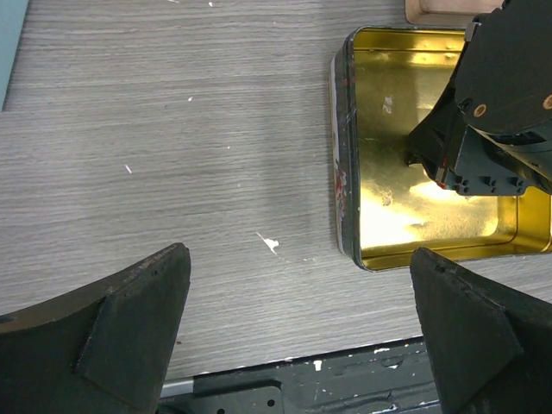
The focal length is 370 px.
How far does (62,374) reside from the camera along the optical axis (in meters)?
0.074

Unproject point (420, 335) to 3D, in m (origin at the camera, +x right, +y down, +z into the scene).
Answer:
(0.130, 0.115, 0.322)

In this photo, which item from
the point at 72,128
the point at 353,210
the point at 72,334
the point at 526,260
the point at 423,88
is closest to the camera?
the point at 72,334

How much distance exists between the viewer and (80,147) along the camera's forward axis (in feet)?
0.923

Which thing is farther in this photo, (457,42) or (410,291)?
(410,291)

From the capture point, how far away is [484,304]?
83mm

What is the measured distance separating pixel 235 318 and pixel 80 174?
15.9cm

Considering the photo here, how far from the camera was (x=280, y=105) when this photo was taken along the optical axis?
294 millimetres

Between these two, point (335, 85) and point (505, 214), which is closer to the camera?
point (335, 85)

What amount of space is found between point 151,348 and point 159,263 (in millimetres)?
26

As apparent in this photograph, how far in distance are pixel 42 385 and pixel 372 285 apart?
277mm

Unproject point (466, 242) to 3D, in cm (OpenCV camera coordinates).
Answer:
(16.9, 3.2, 31.7)

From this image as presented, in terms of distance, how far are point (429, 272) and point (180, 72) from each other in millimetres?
238

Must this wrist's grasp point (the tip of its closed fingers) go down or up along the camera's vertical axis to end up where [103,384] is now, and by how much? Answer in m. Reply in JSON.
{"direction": "down", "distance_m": 0.022}

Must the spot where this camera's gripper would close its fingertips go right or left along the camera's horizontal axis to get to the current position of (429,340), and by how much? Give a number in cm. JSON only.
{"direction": "right", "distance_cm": 4.2}

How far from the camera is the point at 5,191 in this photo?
0.913 ft

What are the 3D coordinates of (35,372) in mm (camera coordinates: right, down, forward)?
(-41, 29, 67)

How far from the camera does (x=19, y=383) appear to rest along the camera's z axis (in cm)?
6.4

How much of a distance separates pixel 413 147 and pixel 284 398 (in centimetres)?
23.4

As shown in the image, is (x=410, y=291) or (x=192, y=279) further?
(x=410, y=291)

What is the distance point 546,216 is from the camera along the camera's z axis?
286 millimetres

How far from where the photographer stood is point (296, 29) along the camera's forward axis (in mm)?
291

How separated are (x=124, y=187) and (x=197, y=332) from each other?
0.126 metres

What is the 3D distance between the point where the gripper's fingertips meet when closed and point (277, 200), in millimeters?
153

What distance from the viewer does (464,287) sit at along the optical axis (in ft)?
0.309

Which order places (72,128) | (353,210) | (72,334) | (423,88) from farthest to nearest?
1. (423,88)
2. (72,128)
3. (353,210)
4. (72,334)

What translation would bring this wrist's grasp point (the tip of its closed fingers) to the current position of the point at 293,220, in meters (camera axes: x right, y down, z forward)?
(0.006, -0.008, 0.154)
